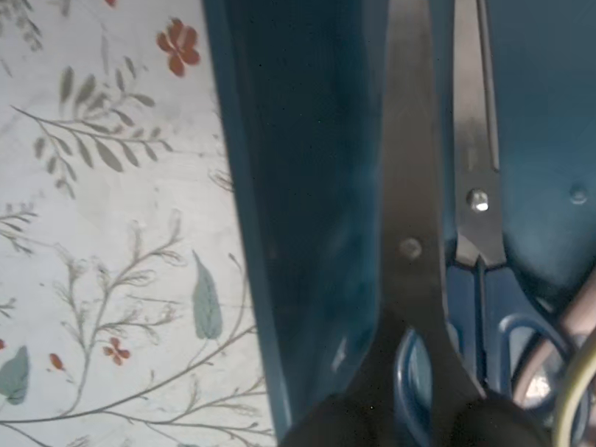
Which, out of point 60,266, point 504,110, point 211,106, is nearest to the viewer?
point 504,110

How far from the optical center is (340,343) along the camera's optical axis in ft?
0.493

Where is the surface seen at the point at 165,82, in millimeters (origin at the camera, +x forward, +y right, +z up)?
(194, -45, 48)

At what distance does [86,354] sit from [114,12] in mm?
136

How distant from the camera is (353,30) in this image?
152 millimetres

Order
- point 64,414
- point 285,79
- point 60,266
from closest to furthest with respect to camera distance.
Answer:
point 285,79
point 60,266
point 64,414

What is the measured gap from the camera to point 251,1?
0.368 feet

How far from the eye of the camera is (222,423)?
0.736 ft

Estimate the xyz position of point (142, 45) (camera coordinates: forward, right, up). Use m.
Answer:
(0.194, -0.052, 0.060)

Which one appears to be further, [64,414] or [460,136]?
[64,414]

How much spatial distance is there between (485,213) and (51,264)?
183mm

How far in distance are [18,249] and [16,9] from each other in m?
0.091

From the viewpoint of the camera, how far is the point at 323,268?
5.50 inches

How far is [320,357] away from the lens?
138 millimetres

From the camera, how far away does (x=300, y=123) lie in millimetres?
130

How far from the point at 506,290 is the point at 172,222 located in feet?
0.424

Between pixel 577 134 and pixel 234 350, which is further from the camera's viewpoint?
pixel 234 350

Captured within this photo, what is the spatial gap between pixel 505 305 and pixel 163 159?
0.135 m

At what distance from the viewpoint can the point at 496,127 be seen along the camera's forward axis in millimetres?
145

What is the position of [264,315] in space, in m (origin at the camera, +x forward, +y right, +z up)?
(0.120, -0.006, -0.020)

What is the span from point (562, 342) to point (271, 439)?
128mm

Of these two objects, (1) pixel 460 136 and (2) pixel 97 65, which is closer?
(1) pixel 460 136

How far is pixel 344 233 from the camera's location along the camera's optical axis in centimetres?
15.3
